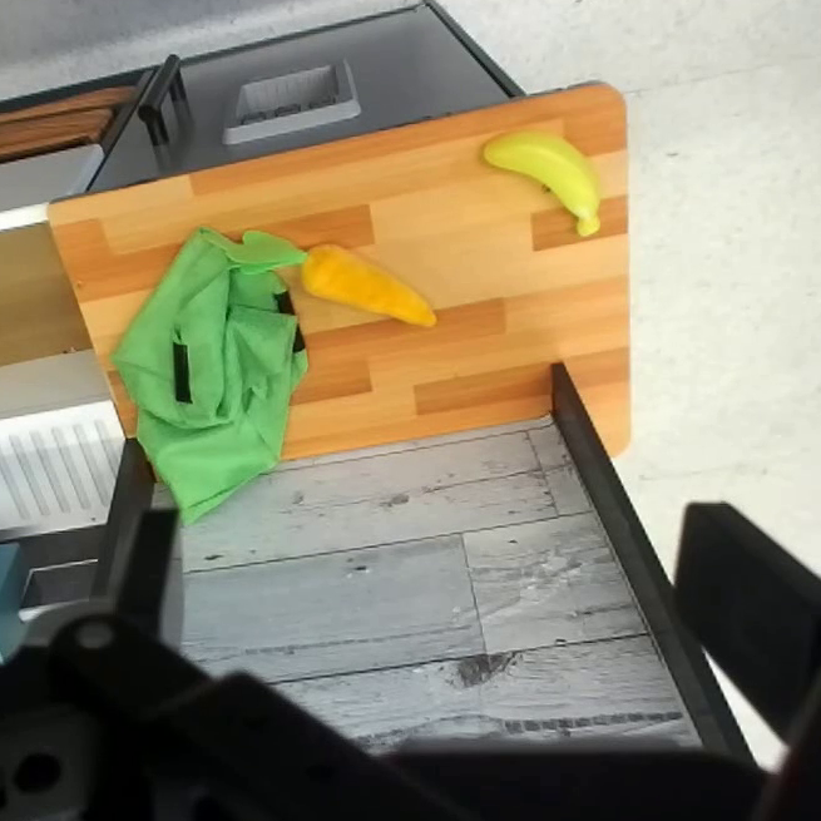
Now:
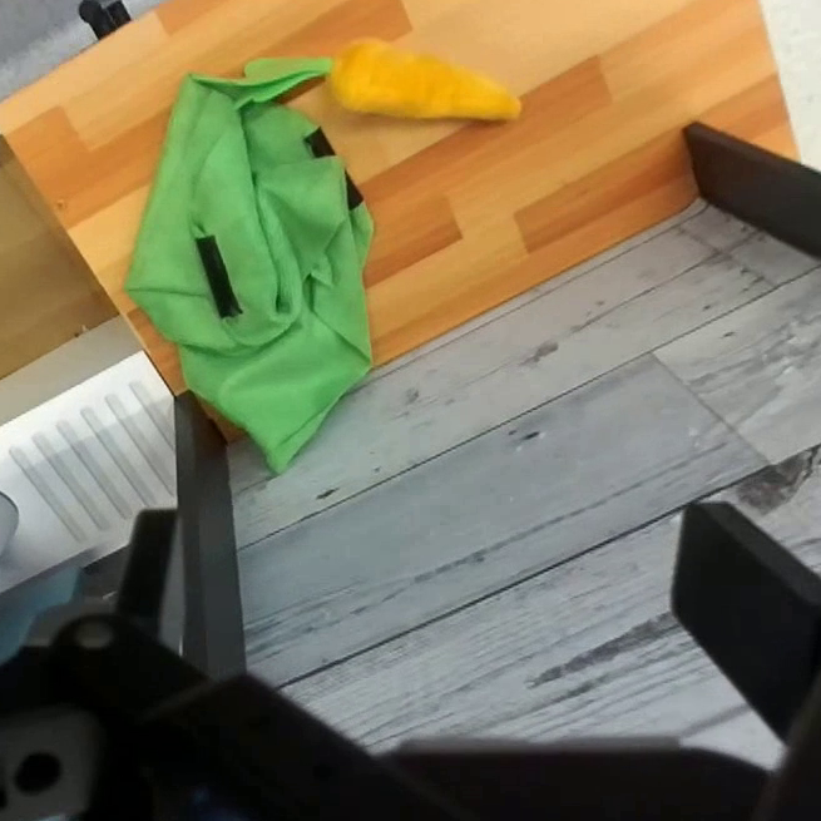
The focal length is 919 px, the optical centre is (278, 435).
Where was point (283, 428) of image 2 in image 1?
[199, 493]
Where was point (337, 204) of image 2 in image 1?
[282, 356]
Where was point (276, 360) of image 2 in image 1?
[207, 442]
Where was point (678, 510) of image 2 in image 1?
[420, 664]
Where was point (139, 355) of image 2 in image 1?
[108, 403]
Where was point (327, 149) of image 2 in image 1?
[288, 308]
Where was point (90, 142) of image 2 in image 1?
[115, 249]
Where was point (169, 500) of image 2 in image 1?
[101, 513]
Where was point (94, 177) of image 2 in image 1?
[110, 273]
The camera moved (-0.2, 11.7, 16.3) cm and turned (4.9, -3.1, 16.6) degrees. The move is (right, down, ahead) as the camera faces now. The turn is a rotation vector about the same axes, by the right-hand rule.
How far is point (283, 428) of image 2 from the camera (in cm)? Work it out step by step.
Match in image 1: (199, 493)
Lens distortion: small
Corrected for the turn = (199, 493) rotated by (-4.9, 3.1, -16.6) degrees = (279, 584)
Disparity in y = 584 - 428 = 156 px
Pixels from centre = 584 - 435 = 149 px
Depth = (focal length × move down - pixels from centre × move ahead) / disparity = (919 × 11.7 - 149 × 16.3) / 156 = (10752.3 - 2428.7) / 156 = 8323.6 / 156 = 53.4 cm
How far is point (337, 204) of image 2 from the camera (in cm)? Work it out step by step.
Match in image 1: (282, 356)
Lens distortion: small
Corrected for the turn = (282, 356) rotated by (-4.9, 3.1, -16.6) degrees = (320, 429)
Disparity in y = 429 - 204 = 225 px
Pixels from centre = 429 - 435 = -6 px
Depth = (focal length × move down - pixels from centre × move ahead) / disparity = (919 × 11.7 - (-6) × 16.3) / 225 = (10752.3 - (-97.8)) / 225 = 10850.1 / 225 = 48.2 cm
